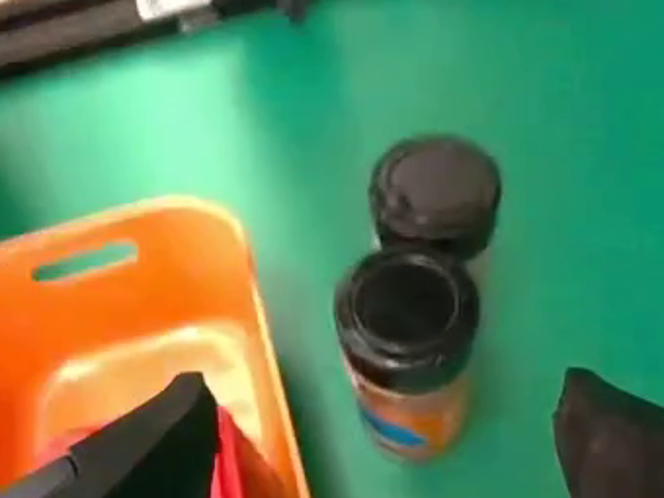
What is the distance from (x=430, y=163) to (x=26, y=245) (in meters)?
0.171

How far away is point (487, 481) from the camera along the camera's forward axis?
0.851 ft

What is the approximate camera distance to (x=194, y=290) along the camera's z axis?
0.297m

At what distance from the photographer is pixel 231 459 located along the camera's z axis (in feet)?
0.615

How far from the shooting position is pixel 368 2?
1.476ft

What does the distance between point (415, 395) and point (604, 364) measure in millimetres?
125

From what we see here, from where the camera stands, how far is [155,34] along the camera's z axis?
1.514ft

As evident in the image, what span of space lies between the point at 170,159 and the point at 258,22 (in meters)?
0.129

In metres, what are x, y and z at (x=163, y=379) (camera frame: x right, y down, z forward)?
(-0.081, 0.063, 0.297)

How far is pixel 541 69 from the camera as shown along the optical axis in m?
0.389

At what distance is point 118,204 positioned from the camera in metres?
0.375

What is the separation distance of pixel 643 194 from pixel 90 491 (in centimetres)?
32.7

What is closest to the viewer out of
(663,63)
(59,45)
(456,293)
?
(456,293)

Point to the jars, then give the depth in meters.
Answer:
[409, 319], 0.188 meters

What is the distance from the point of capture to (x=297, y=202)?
358 millimetres

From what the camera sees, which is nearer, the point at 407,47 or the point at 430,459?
the point at 430,459

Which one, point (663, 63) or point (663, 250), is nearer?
point (663, 250)

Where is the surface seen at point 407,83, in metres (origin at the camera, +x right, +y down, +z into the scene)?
(0.046, -0.102, 0.400)
